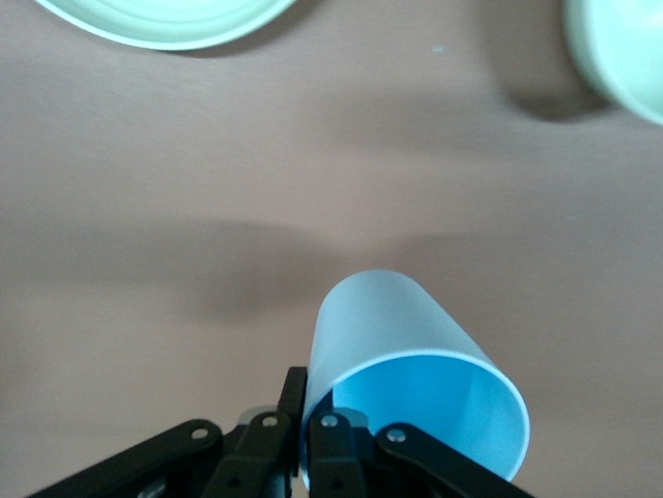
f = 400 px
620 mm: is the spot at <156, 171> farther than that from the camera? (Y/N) N
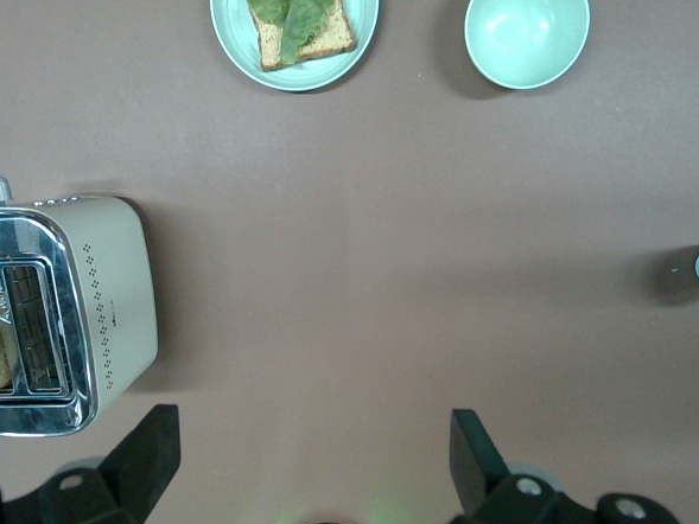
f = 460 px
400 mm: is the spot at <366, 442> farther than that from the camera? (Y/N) Y
